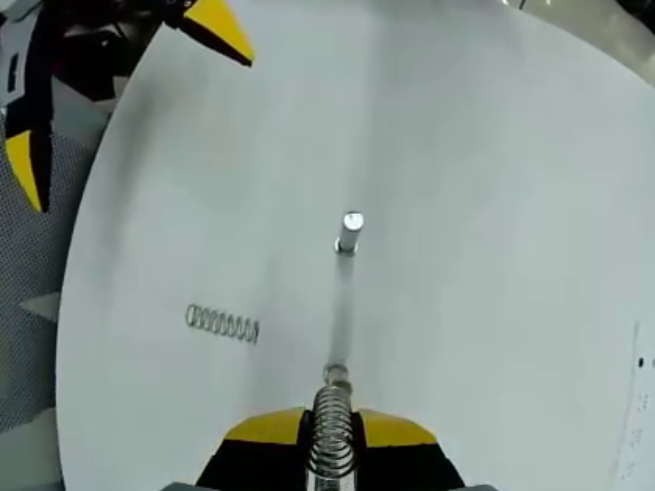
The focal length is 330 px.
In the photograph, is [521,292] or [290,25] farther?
[290,25]

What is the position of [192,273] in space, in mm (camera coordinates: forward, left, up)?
(232, 101, -20)

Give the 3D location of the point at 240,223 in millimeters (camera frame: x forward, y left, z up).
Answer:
(242, 65, 17)

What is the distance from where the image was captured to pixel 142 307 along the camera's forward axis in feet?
0.733

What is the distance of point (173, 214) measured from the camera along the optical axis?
244mm

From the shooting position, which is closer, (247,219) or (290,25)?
(247,219)

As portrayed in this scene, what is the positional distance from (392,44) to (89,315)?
38.6 cm

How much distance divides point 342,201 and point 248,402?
16.3 centimetres

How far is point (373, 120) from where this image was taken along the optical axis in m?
0.269

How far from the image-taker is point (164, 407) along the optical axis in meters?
0.204

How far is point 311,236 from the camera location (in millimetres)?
241

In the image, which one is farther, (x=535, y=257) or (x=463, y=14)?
(x=463, y=14)

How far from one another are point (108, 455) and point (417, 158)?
36.4 centimetres

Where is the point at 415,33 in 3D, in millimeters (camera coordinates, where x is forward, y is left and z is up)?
(305, -97, 238)

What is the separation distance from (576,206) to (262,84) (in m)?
0.323

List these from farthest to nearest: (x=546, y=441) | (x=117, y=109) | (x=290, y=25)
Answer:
(x=290, y=25)
(x=117, y=109)
(x=546, y=441)

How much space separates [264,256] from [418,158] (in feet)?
0.484

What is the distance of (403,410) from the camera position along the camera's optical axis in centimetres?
21.0

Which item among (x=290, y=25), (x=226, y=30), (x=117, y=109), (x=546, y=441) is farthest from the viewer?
(x=290, y=25)

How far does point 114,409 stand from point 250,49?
27.3 cm

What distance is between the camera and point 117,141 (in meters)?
0.263

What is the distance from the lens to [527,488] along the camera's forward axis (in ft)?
0.624

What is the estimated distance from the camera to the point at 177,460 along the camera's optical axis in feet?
0.635
